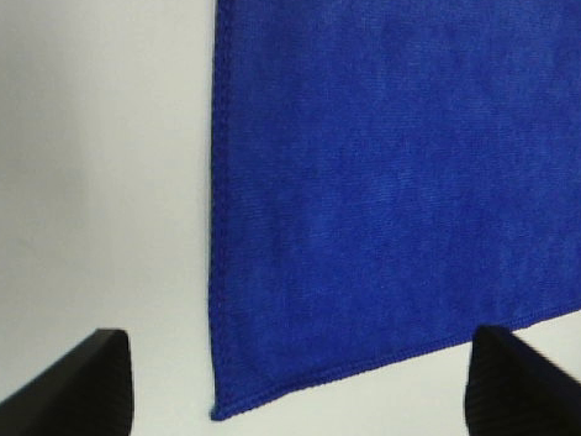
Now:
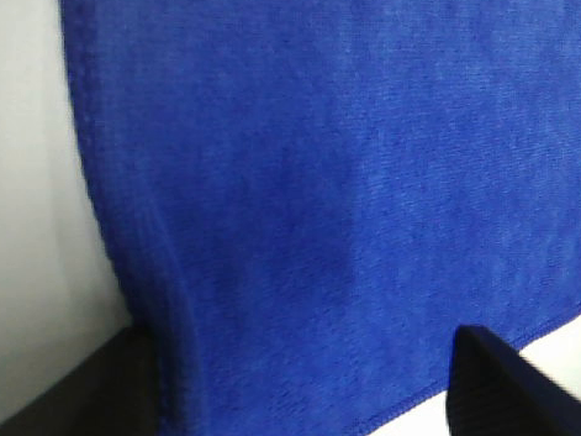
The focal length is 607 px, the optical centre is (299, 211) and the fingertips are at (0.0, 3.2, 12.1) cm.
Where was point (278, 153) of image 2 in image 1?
[336, 151]
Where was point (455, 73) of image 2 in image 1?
[463, 106]
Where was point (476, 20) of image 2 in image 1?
[478, 69]
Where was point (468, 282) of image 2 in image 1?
[478, 261]
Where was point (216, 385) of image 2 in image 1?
[293, 299]
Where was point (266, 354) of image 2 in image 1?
[326, 284]
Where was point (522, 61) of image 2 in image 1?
[518, 99]
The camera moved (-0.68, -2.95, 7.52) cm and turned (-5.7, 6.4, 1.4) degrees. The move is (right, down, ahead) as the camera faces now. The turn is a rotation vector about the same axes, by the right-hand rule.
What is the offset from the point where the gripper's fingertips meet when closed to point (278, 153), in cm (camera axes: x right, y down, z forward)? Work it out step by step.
Match in image 1: (336, 151)
Lens distortion: small
Without the rotation = (336, 151) rotated by (5.7, -6.4, -1.4) degrees = (266, 89)
Disparity in y = 89 − 153 = -64 px
Pixels from centre = 89 − 211 = -122 px
Depth = (focal length × move down − pixels from centre × move ahead) / disparity = (607 × (-2.95) − (-122) × 7.52) / (-64) = (-1790.65 − (-917.44)) / (-64) = -873.21 / (-64) = 13.6 cm
Right of the camera = (x − centre x) × depth / focal length = (278 − 299) × 13.6 / 607 = -0.5 cm
Down from the camera = (y − centre y) × depth / focal length = (153 − 211) × 13.6 / 607 = -1.3 cm
From the fingertips = (right, down, depth) − fingertips = (-0.5, -1.3, 13.6) − (0.0, 3.2, 12.1) = (-0.5, -4.5, 1.5) cm
Between the fingers? no
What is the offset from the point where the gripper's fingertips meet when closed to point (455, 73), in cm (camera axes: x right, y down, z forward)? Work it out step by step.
Match in image 1: (463, 106)
Lens distortion: small
Without the rotation = (463, 106) rotated by (5.7, -6.4, -1.4) degrees = (392, 43)
Disparity in x = 392 − 455 = -63 px
Pixels from centre = 392 − 299 = 93 px
Depth = (focal length × move right − pixels from centre × move ahead) / disparity = (607 × (-0.68) − 93 × 7.52) / (-63) = (-412.76 − 699.36) / (-63) = -1112.12 / (-63) = 17.7 cm
Right of the camera = (x − centre x) × depth / focal length = (455 − 299) × 17.7 / 607 = 4.5 cm
Down from the camera = (y − centre y) × depth / focal length = (73 − 211) × 17.7 / 607 = -4.0 cm
From the fingertips = (right, down, depth) − fingertips = (4.5, -4.0, 17.7) − (0.0, 3.2, 12.1) = (4.5, -7.2, 5.6) cm
Between the fingers? no
